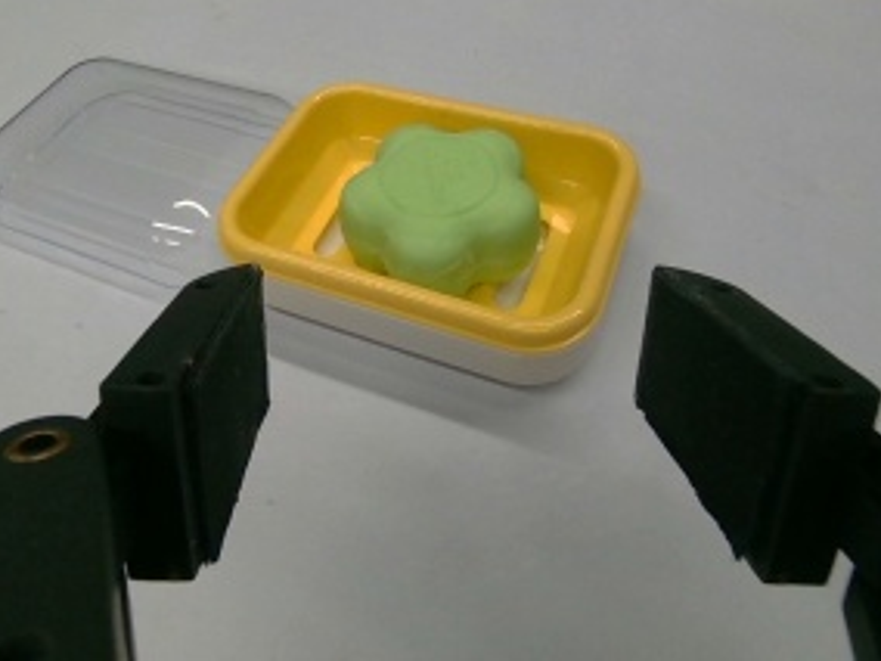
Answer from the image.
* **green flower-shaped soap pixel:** [445, 203]
